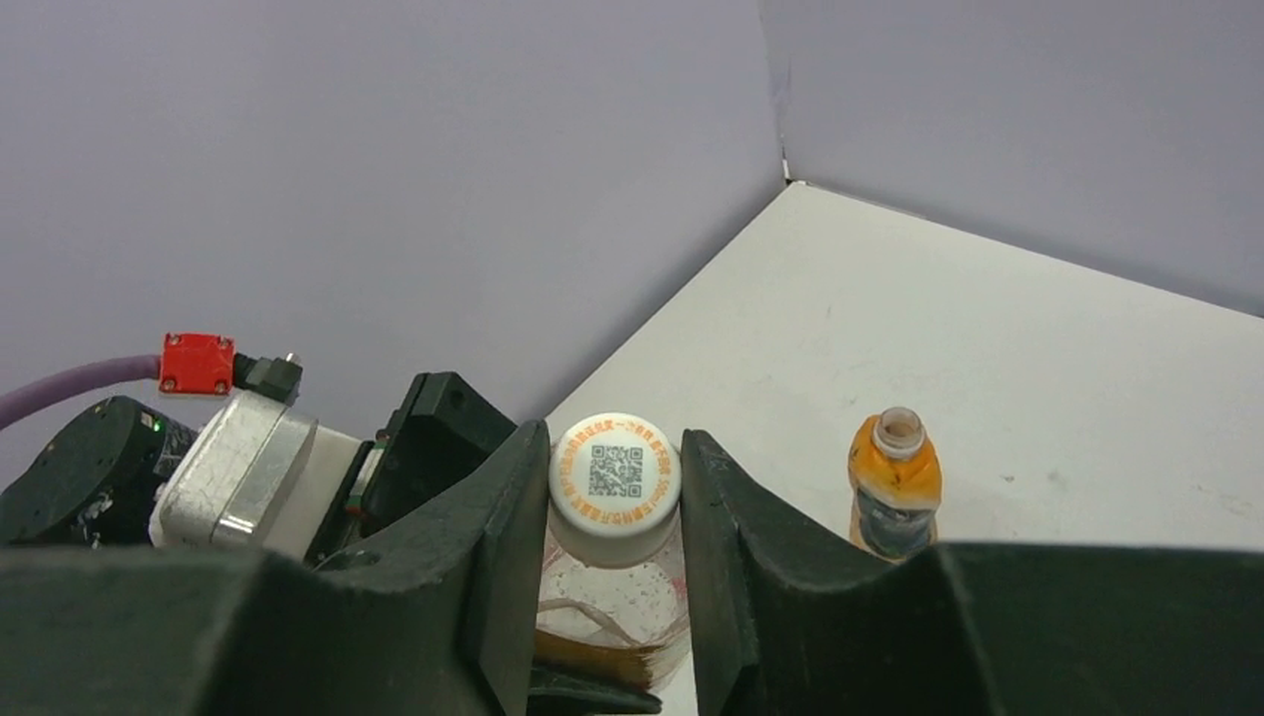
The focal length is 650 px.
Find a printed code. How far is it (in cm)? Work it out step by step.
Position in the image: (616, 461)
Edge pixels: (589, 470), (641, 472)
Size in the image = sqrt((641 - 589)^2 + (472 - 470)^2) = 52 px
True size ≈ 1.1 cm
Distance from the camera = focal length * true size / size in the image = 650 * 1.1 / 52 = 13.8 cm
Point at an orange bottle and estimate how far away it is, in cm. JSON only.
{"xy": [893, 463], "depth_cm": 42.4}
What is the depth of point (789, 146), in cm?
91.4
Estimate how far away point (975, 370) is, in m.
0.67
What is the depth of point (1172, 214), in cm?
60.5
